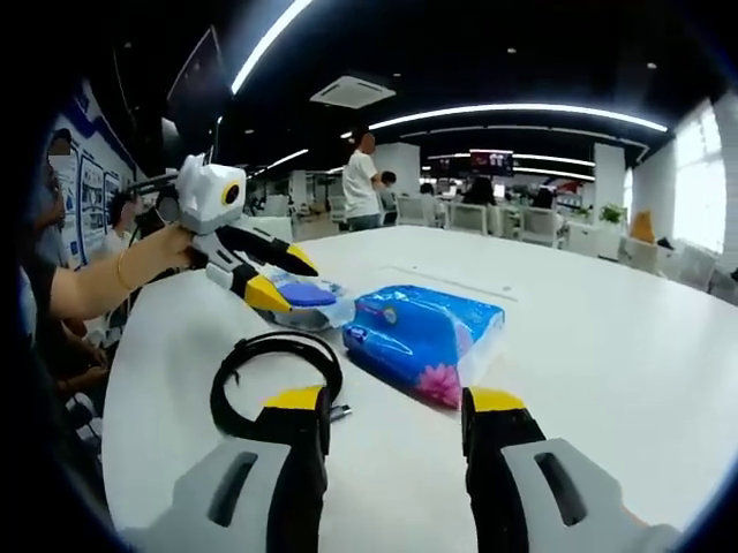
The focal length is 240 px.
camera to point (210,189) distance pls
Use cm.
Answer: 18.5 cm
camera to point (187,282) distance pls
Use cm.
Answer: 44.3 cm
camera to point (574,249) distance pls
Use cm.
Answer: 217.9 cm
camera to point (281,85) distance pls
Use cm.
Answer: 244.7 cm
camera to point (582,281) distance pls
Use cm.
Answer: 44.6 cm
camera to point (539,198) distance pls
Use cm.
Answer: 221.0 cm
